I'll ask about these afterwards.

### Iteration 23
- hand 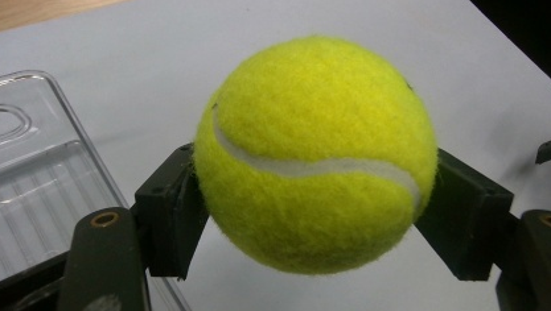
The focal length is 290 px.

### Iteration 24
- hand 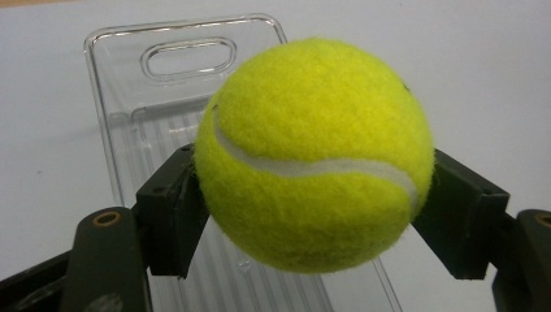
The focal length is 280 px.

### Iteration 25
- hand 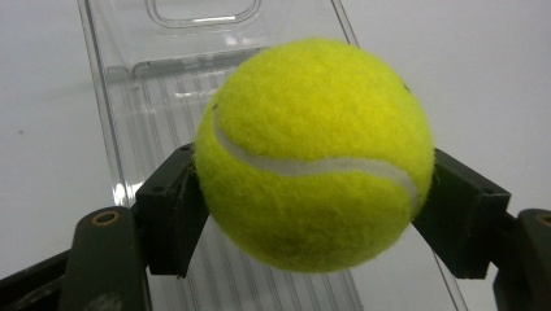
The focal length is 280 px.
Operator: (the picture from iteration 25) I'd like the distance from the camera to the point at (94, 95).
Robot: The distance between the lens and the point at (94, 95) is 0.166 metres.
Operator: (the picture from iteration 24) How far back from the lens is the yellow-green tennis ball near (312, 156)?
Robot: The distance between the lens and the yellow-green tennis ball near (312, 156) is 0.047 metres.
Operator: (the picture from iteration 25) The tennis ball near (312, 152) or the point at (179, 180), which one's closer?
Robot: Depth-wise, of the point at (179, 180) and the tennis ball near (312, 152), the nearer is the tennis ball near (312, 152).
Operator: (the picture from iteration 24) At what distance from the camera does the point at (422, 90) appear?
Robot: From the lens, the point at (422, 90) is about 0.274 metres away.
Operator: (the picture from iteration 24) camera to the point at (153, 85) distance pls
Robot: Measured from the camera, the point at (153, 85) is 0.188 metres away.
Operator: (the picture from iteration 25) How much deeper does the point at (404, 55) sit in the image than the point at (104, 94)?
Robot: The additional distance from the camera to the point at (404, 55), beyond the point at (104, 94), is 0.069 metres.
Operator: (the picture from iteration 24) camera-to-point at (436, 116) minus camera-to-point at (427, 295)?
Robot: From the viewpoint, the point at (436, 116) is farther than the point at (427, 295) by approximately 0.061 metres.
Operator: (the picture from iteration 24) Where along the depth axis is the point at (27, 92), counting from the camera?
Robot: The point at (27, 92) appears at a camera distance of 0.198 metres.
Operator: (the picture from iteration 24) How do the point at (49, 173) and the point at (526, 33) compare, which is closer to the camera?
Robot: From the camera's viewpoint, the closer of the point at (49, 173) and the point at (526, 33) is the point at (49, 173).
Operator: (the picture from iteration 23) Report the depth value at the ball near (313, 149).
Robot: The ball near (313, 149) sits 0.046 metres from the camera.
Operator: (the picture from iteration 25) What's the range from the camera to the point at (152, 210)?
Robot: Along the camera's viewing axis, the point at (152, 210) is 0.070 metres out.
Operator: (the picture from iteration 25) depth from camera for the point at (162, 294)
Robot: The distance from the camera to the point at (162, 294) comes out to 0.143 metres.
